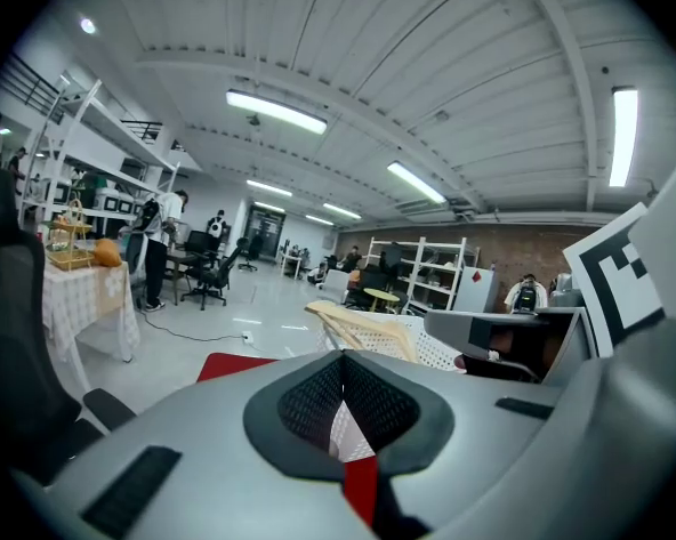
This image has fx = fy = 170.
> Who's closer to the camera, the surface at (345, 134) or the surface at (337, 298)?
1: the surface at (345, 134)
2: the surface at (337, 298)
1: the surface at (345, 134)
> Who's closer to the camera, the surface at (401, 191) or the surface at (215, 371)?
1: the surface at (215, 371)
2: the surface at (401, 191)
1: the surface at (215, 371)
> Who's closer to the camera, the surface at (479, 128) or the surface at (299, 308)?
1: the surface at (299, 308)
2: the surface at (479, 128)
2: the surface at (479, 128)
